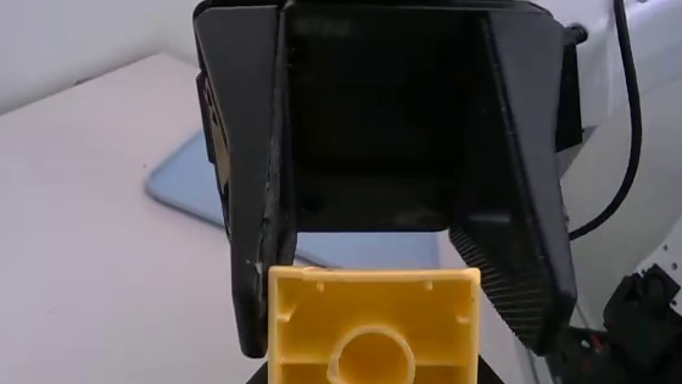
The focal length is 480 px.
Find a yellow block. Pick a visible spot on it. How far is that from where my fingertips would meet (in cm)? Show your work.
Where the fingertips would meet: pixel (370, 383), depth ~ 9.5 cm
Yellow block: pixel (373, 349), depth ~ 7.1 cm
Ahead = object depth - fingertip depth = 7.1 - 9.5 = -2.4 cm
Right of the fingertips ~ 0.0 cm
Down from the fingertips ~ -1.4 cm
Straight-line distance = sqrt(ahead**2 + right**2 + down**2) = sqrt((-2.4)**2 + 0.0**2 + (-1.4)**2) = 2.8 cm
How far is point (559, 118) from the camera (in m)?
0.237
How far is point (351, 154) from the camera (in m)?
0.143
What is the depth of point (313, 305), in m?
0.071
